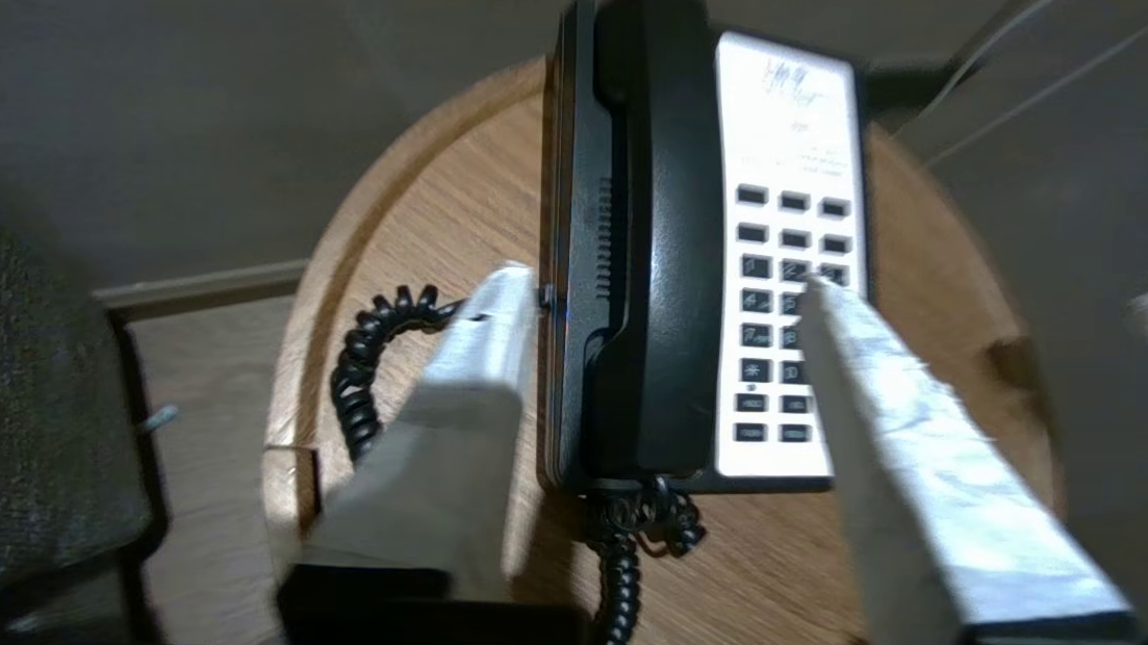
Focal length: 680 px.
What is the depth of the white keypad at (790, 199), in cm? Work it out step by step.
Real size ≈ 20.3 cm
Edges: (790, 476), (791, 48)
Size in pixels = sqrt((791 - 790)^2 + (476 - 48)^2) = 428 px
Distance from the camera = focal length * real size / size in pixels = 680 * 20.3 / 428 = 32.3 cm
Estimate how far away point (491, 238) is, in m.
0.31
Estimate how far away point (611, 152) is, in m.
0.29
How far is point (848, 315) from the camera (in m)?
0.12
